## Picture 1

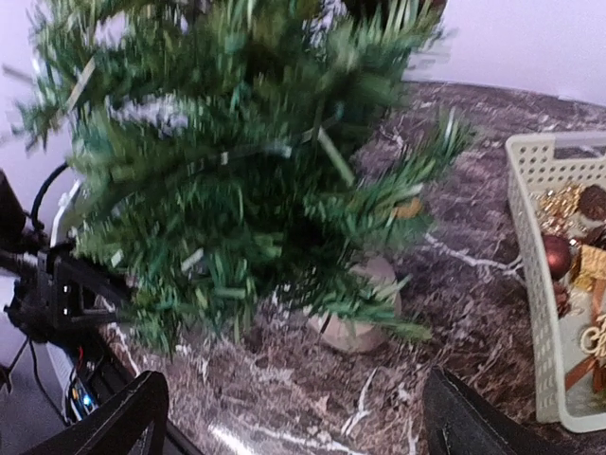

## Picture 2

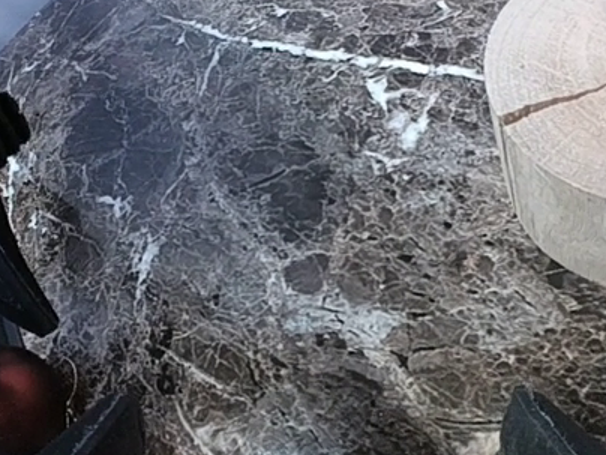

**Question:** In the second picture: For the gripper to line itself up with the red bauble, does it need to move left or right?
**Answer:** Left.

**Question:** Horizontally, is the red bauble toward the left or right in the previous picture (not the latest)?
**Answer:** Right.

